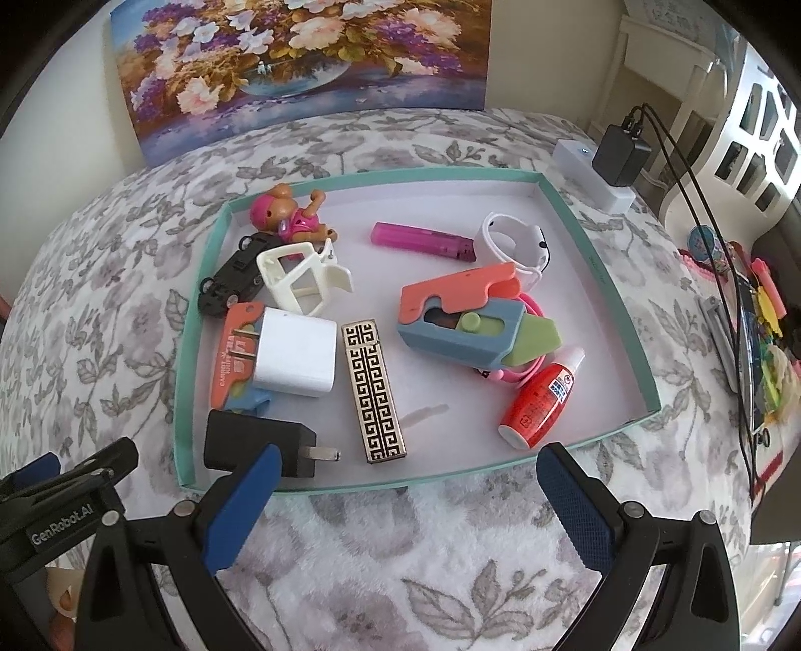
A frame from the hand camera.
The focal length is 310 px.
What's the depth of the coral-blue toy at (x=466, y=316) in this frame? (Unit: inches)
Around 6 inches.

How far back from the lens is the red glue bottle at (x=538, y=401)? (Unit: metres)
Around 0.15 metres.

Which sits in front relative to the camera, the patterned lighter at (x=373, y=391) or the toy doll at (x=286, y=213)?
I'd say the patterned lighter.

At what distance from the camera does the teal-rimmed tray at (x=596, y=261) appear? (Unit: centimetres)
The teal-rimmed tray at (x=596, y=261) sits about 19 centimetres away.

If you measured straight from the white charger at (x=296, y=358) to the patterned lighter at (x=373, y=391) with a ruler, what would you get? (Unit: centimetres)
Estimated: 4 centimetres.

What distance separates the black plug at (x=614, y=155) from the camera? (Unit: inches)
Approximately 9 inches.

